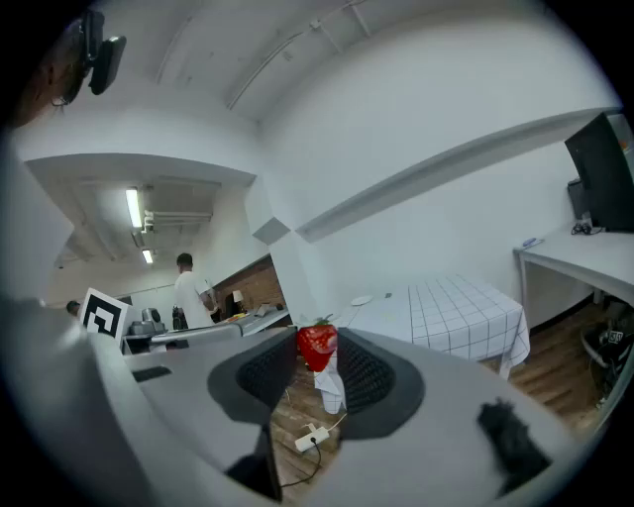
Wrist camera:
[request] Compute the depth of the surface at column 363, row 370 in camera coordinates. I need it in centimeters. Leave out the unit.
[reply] 7.2
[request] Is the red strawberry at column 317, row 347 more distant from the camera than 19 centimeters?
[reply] No
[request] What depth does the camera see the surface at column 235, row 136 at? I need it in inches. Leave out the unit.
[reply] 50.5
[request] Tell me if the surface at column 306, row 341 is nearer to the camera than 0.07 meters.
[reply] No
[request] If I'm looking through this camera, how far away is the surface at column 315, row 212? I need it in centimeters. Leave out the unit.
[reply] 120.1
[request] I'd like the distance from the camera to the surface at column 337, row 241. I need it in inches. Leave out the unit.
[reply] 50.7
